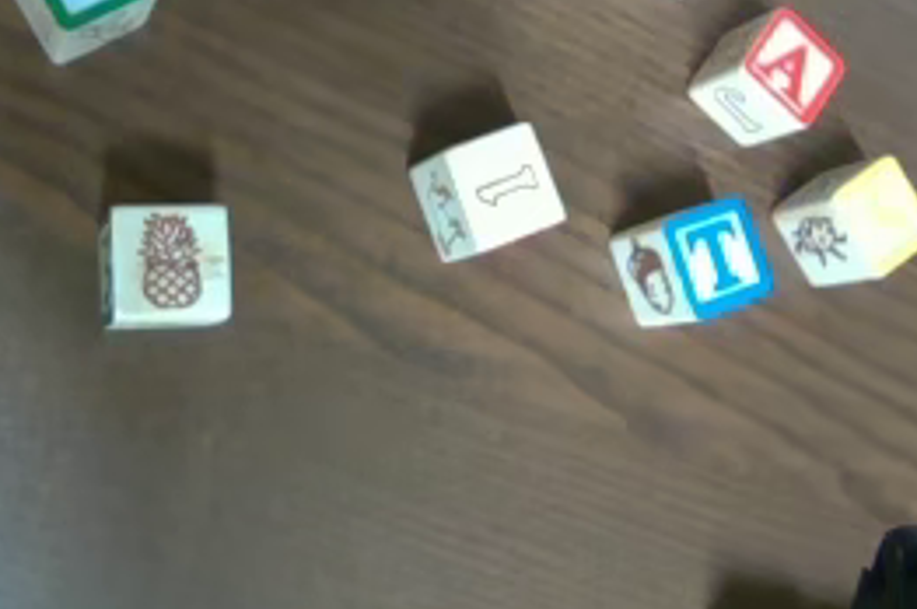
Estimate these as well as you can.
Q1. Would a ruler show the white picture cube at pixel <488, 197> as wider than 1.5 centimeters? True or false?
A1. true

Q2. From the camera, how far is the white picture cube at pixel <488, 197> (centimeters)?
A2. It's about 31.8 centimeters away.

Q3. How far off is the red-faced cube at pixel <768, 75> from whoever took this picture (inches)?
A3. 13.9 inches or so.

